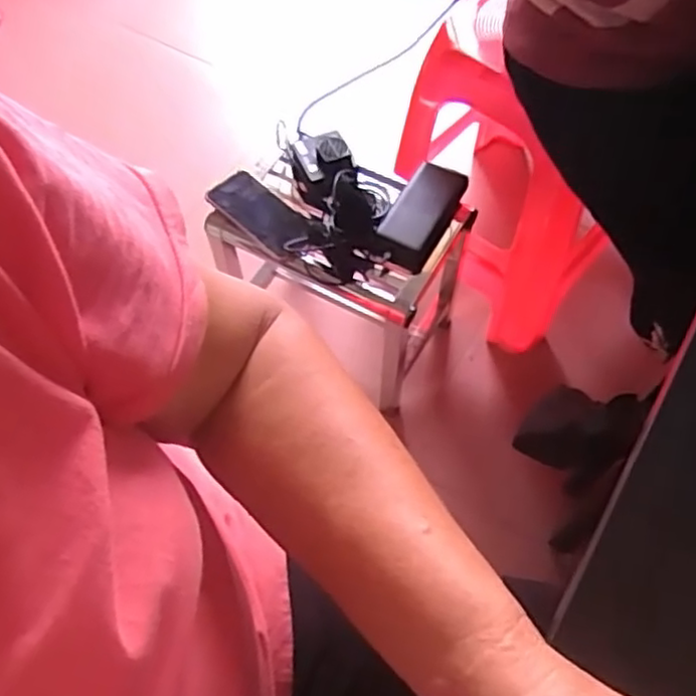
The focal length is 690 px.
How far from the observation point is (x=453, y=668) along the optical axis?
9.89 inches

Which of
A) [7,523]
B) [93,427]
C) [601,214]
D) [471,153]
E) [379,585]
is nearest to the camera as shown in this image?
[7,523]

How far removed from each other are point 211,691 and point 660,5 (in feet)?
2.373

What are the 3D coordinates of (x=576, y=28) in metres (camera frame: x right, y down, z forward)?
(0.238, -0.333, 0.724)

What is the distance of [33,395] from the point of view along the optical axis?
0.220m

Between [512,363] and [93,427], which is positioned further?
[512,363]

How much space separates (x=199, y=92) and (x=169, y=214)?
142.2 cm

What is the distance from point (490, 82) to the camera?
874mm

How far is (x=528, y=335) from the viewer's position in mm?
1158

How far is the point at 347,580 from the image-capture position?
0.985 ft

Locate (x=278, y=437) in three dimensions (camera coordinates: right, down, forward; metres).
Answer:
(-0.033, 0.042, 0.331)

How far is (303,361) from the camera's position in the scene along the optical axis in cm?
34.9

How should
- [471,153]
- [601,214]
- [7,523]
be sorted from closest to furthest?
1. [7,523]
2. [601,214]
3. [471,153]

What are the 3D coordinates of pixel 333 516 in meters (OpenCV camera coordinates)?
(-0.006, 0.073, 0.302)

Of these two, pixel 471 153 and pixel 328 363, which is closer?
pixel 328 363

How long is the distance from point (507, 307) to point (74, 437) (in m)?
0.969

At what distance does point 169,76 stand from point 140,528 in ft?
5.191

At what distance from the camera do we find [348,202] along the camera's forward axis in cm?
89.4

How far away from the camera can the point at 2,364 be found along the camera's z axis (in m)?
0.210

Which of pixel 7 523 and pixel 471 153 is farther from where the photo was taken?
pixel 471 153

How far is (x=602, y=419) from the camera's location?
79.6 cm

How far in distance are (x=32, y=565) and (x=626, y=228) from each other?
76.1 centimetres

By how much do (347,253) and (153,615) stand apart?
0.677m
